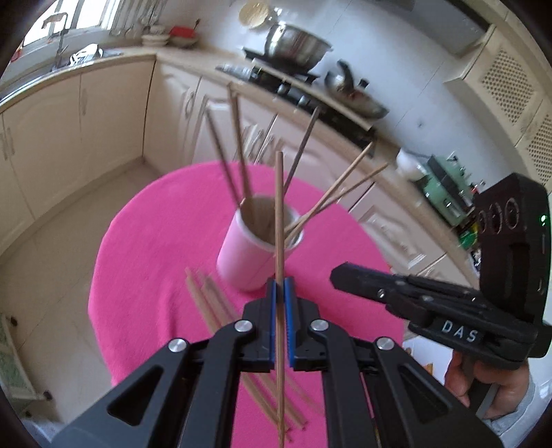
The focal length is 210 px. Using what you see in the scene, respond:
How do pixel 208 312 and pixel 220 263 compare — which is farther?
pixel 220 263

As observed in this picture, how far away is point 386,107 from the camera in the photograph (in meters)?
0.896

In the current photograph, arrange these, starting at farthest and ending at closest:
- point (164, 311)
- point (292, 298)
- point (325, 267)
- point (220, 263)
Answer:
point (325, 267), point (220, 263), point (164, 311), point (292, 298)

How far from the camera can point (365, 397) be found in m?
0.042

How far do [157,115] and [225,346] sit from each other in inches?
49.99

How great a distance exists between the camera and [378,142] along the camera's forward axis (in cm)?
92.0

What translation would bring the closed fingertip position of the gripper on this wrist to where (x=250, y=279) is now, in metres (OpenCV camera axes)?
(-0.034, 0.027, 0.131)

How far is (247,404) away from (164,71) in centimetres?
126.3

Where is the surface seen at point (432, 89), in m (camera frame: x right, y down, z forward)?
(0.812, -0.740, 0.700)

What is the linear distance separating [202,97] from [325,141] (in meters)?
0.570

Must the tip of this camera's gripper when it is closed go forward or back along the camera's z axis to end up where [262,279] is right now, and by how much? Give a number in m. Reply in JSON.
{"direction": "forward", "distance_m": 0.139}

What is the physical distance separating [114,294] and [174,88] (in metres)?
1.007

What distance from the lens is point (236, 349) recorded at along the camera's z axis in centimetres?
6.5

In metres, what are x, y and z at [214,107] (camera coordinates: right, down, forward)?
(-0.263, -0.513, 0.752)

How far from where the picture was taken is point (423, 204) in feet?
2.189

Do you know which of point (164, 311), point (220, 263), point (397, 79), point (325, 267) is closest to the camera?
point (164, 311)

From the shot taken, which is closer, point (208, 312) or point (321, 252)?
point (208, 312)

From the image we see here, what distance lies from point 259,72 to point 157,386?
107.3cm

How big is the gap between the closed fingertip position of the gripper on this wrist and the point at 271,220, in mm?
141

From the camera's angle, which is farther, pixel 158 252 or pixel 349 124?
pixel 349 124

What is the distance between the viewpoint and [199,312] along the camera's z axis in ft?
0.773

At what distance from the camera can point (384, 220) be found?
0.690 metres

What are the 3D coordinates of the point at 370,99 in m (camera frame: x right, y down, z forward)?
(0.353, -0.498, 0.640)

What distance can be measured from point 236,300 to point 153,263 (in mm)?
123

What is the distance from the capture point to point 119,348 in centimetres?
16.0

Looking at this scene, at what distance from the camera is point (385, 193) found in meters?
0.637

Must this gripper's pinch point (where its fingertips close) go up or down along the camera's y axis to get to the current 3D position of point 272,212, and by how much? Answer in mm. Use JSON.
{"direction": "up", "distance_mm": 58}
